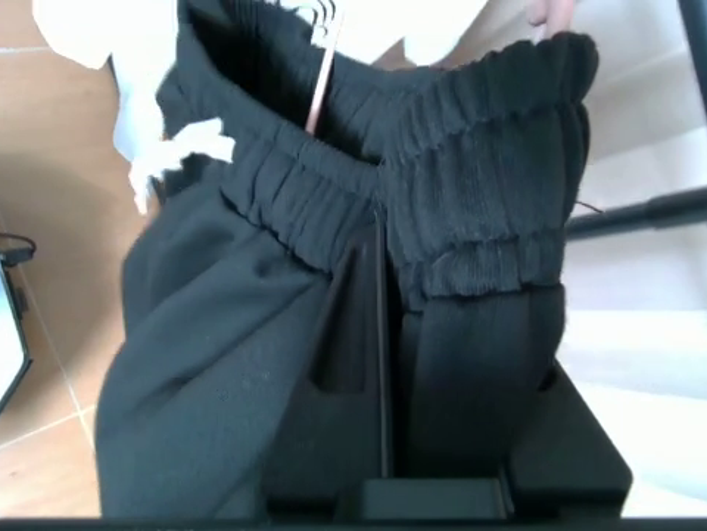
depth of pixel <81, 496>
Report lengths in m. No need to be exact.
About 1.08 m
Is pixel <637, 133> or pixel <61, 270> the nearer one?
Pixel <637, 133>
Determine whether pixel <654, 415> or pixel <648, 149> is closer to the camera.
Pixel <648, 149>
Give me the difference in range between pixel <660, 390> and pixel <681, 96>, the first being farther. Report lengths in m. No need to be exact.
About 0.13 m
